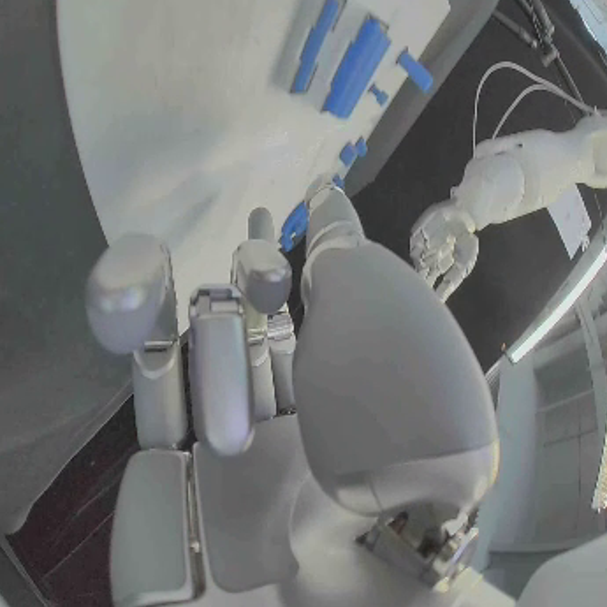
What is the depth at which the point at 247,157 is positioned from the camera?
0.156 meters

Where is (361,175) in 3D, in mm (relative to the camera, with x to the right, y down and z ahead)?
(156, -277, 591)

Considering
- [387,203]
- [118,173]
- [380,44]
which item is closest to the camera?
[118,173]

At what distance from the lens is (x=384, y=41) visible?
10.6 cm

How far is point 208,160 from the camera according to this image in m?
0.128

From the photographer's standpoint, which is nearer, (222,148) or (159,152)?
(159,152)

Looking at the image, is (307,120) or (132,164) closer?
(132,164)

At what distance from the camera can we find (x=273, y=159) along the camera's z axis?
18.5cm

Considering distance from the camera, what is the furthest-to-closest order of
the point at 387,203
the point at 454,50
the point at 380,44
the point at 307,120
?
the point at 387,203 > the point at 454,50 > the point at 307,120 > the point at 380,44

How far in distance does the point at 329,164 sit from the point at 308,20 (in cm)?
21.1

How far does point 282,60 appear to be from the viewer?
0.107m

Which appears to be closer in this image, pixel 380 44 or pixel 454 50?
pixel 380 44

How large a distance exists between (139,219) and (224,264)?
0.464ft

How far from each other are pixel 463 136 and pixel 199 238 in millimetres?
783

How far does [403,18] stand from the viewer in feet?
0.464

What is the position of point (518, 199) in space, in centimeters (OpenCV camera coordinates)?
(31.1, -11.2, 24.4)

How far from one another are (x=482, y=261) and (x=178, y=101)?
115.9cm

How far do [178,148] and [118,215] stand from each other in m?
0.042

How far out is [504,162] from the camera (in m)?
0.240

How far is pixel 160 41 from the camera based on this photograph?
0.056 metres

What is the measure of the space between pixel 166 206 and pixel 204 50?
7.8 centimetres

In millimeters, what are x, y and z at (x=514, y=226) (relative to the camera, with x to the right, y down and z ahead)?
(908, -243, 752)

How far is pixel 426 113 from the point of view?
1.947 ft
